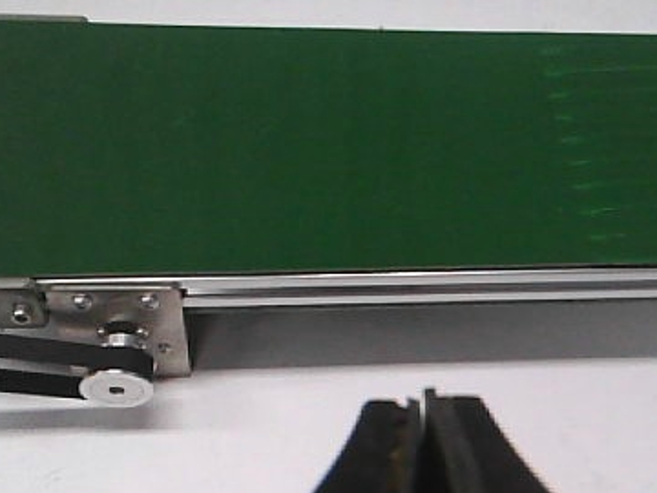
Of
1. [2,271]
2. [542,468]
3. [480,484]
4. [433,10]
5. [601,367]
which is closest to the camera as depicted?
[480,484]

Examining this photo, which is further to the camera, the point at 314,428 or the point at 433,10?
the point at 433,10

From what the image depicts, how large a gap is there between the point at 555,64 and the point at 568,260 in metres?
0.121

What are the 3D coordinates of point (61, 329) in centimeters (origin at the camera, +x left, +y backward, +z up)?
(10.4, -36.6, -3.3)

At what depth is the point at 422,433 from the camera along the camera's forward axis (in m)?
0.111

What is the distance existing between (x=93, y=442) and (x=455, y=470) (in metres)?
0.313

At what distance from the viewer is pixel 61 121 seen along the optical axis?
0.401 m

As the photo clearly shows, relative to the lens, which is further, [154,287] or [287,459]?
[287,459]

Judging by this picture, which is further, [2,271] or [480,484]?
[2,271]

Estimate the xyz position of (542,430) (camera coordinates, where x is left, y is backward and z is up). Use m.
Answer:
(-0.095, -0.388, -0.081)

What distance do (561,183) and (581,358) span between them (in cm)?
8.7

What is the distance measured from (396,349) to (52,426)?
0.151 m

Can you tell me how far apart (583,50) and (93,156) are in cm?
23.8

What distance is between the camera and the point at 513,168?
38.9 centimetres

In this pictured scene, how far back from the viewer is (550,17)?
1.842 ft

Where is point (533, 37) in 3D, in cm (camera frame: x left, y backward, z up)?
(-10.3, -44.2, 10.5)

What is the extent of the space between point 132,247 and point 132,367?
4.7cm

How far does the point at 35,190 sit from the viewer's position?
0.377 metres

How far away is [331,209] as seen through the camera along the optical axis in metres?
0.372

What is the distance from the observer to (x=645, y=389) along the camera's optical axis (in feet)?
1.315

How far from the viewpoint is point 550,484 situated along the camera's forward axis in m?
0.374

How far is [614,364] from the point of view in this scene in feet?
1.342

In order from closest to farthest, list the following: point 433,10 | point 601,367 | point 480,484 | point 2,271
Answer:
point 480,484 < point 2,271 < point 601,367 < point 433,10
